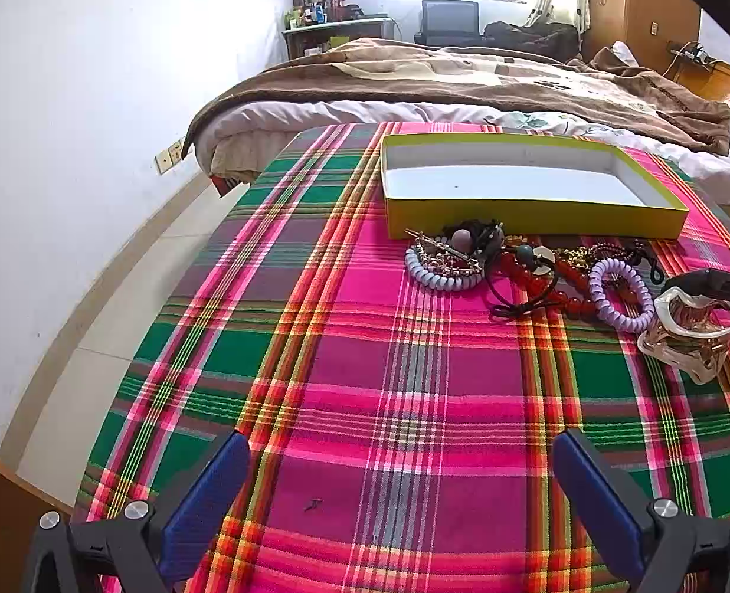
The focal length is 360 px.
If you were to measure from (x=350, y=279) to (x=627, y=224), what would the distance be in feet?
0.76

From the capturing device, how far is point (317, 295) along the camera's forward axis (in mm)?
233

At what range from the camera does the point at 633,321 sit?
0.18m

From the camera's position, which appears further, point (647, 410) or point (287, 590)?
point (647, 410)

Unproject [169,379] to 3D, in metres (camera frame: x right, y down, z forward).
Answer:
(-0.120, 0.048, 0.194)

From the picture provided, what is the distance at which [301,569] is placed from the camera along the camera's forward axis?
116 millimetres

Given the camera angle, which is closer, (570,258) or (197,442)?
(197,442)

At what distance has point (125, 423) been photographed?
173mm

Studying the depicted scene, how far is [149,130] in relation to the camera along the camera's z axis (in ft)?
4.05

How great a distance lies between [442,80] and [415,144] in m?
0.77

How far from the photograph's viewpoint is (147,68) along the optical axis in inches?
43.66

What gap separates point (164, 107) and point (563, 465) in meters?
1.78

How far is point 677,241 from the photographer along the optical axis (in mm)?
247

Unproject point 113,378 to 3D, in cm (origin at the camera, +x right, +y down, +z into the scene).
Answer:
(-74.8, 21.8, 85.8)

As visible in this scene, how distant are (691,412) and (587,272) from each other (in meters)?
0.12

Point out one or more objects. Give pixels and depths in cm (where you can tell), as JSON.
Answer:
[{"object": "plaid-covered table", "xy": [348, 385], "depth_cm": 18.1}, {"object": "purple coil tie", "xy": [622, 302]}, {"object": "lilac coil bracelet", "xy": [444, 279]}, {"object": "shallow yellow box", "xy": [531, 212], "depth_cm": 24.3}]

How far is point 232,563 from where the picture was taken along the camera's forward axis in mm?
118

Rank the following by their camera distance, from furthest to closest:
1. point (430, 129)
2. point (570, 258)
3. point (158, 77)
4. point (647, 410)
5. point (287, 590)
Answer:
1. point (158, 77)
2. point (430, 129)
3. point (570, 258)
4. point (647, 410)
5. point (287, 590)
